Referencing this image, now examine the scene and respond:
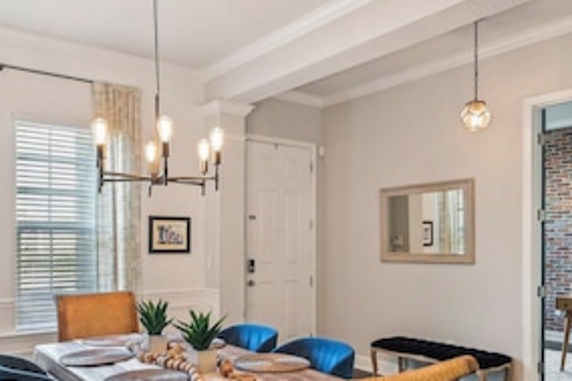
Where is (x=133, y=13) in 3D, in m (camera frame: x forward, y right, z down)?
(4.01, -1.09, -1.25)

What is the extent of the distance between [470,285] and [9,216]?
3.87 metres

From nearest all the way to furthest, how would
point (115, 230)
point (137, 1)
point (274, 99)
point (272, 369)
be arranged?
1. point (272, 369)
2. point (137, 1)
3. point (115, 230)
4. point (274, 99)

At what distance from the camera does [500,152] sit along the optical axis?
459 centimetres

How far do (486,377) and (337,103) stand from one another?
128 inches

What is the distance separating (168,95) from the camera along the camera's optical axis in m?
5.12

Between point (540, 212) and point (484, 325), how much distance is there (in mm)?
1044

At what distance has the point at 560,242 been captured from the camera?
24.1 ft

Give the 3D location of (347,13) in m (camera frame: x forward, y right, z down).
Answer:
(3.83, 0.41, -1.18)

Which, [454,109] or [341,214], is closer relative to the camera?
[454,109]

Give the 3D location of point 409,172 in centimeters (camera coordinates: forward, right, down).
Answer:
(530, 119, -15)

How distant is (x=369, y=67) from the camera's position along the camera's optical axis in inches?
206

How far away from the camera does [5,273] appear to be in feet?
13.6

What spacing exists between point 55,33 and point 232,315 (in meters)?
2.90

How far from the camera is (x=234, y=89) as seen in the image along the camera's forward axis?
4.98m

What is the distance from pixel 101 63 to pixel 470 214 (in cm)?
343

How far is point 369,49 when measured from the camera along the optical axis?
381cm

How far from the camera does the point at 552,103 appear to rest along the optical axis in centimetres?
434

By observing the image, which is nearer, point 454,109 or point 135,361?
point 135,361

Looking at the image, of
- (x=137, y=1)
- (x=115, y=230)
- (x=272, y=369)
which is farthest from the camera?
(x=115, y=230)

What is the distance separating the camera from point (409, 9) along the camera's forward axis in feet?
11.2

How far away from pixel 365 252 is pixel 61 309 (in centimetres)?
317
